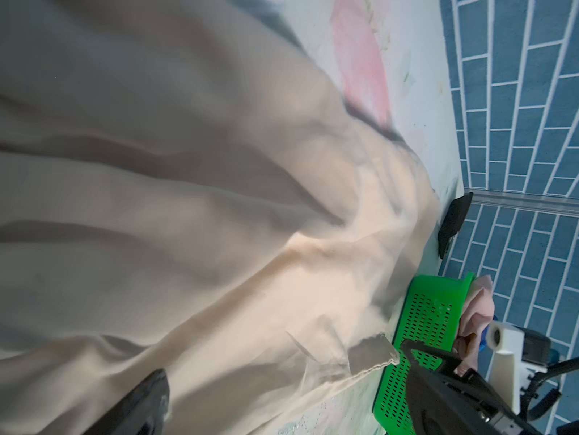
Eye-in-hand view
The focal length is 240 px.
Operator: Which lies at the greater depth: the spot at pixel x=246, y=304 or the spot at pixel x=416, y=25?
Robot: the spot at pixel x=416, y=25
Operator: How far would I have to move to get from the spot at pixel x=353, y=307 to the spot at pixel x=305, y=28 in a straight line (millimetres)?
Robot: 244 millimeters
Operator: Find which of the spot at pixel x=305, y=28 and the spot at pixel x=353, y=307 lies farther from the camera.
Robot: the spot at pixel x=353, y=307
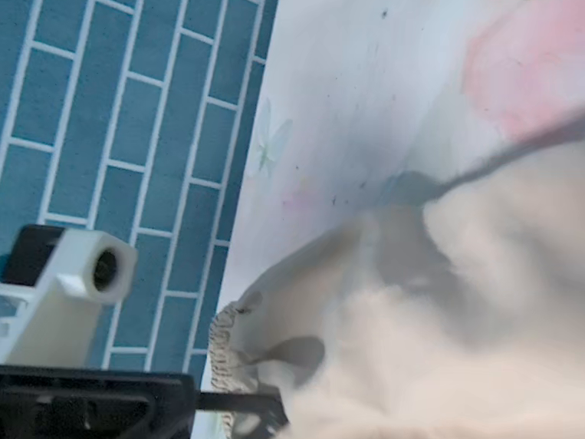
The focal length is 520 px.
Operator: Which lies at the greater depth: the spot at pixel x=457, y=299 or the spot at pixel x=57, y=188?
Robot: the spot at pixel x=57, y=188
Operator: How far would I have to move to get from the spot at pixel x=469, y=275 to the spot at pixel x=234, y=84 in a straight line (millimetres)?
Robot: 519 millimeters
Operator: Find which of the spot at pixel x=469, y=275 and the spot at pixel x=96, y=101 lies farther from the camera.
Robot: the spot at pixel x=96, y=101
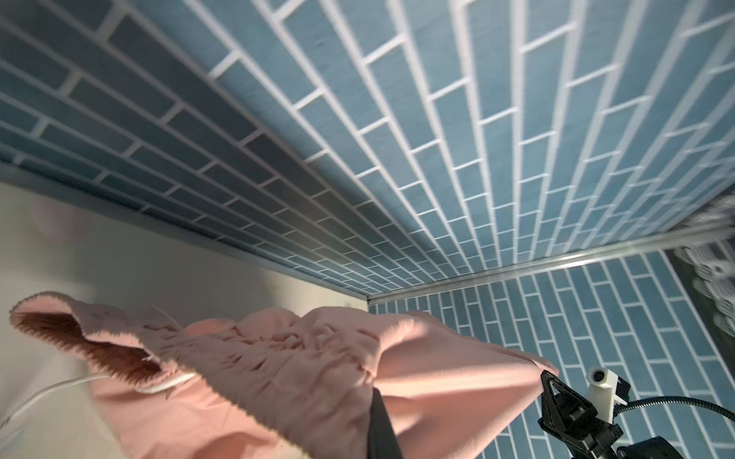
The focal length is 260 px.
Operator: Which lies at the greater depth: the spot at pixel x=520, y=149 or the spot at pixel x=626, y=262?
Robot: the spot at pixel x=626, y=262
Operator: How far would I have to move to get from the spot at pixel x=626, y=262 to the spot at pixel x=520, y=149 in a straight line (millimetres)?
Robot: 645 millimeters
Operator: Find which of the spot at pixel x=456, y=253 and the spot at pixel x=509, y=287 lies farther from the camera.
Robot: the spot at pixel x=509, y=287
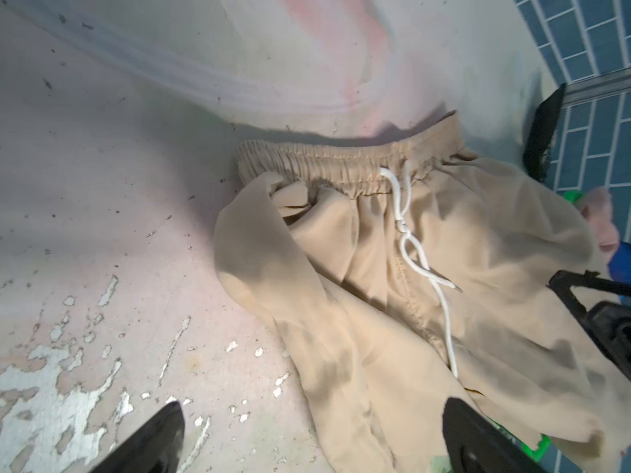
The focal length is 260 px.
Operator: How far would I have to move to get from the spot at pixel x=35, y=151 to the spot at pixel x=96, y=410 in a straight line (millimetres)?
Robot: 133 millimeters
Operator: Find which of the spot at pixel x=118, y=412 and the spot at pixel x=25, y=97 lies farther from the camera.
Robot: the spot at pixel x=118, y=412
